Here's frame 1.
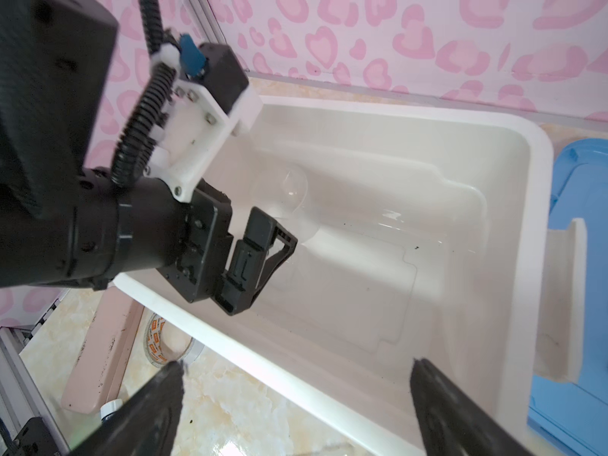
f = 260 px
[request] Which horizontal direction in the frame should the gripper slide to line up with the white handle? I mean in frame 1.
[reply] right
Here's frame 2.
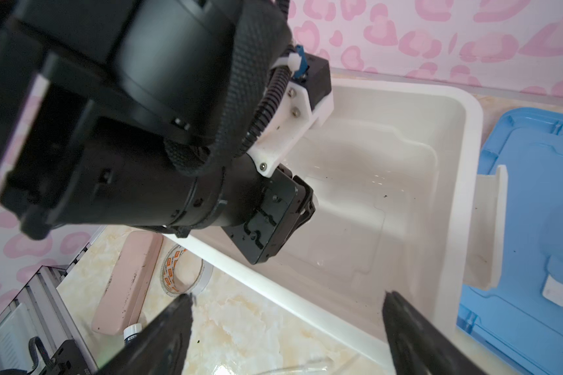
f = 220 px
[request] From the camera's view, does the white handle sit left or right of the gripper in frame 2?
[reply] right
